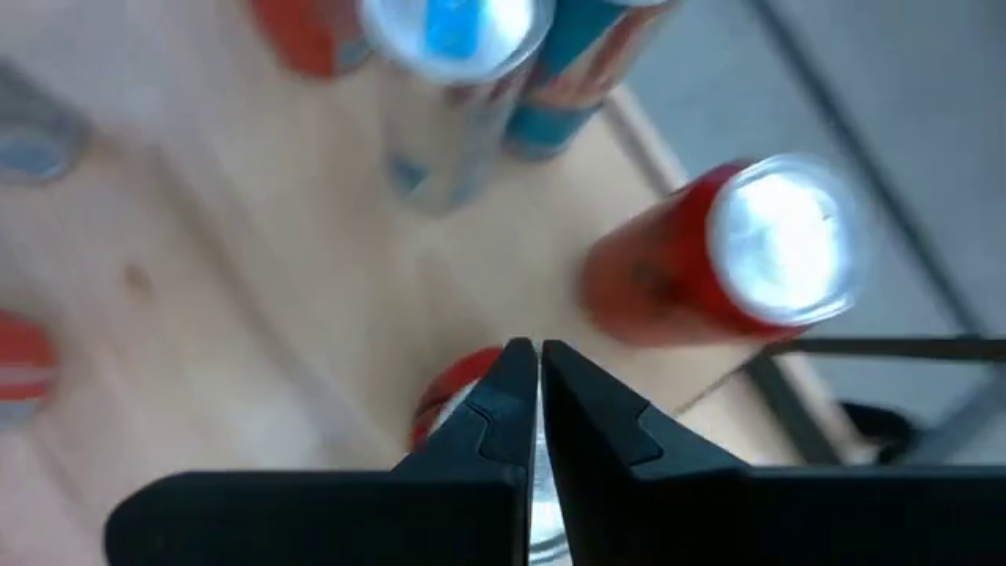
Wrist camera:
**Question:** Please give distance of the red can at 728,266 from the glossy metal can at 602,29.
(1) 14.7 centimetres
(2) 2.9 centimetres
(3) 5.0 centimetres
(4) 8.6 centimetres
**Answer:** 4

**Question:** Find the true width of the red can at 728,266.
(1) 8.5 centimetres
(2) 5.5 centimetres
**Answer:** 2

